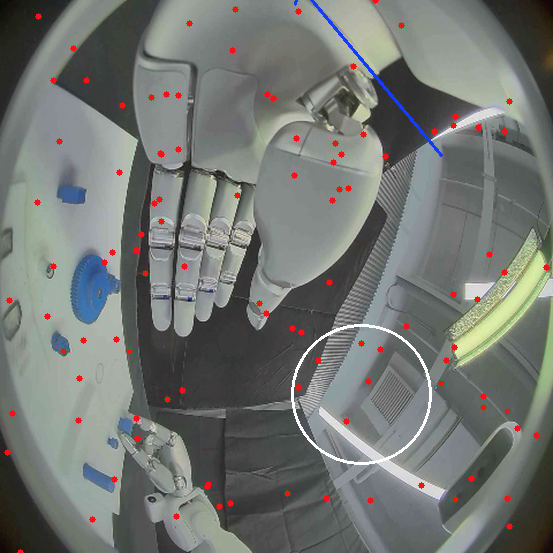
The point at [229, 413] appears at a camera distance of 39.6 inches.
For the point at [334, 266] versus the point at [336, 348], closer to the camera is the point at [334, 266].
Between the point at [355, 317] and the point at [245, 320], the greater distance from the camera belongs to the point at [355, 317].
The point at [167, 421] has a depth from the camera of 30.8 inches.
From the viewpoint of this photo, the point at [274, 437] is 37.7 inches away.
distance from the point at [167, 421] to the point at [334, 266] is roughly 58.6 inches
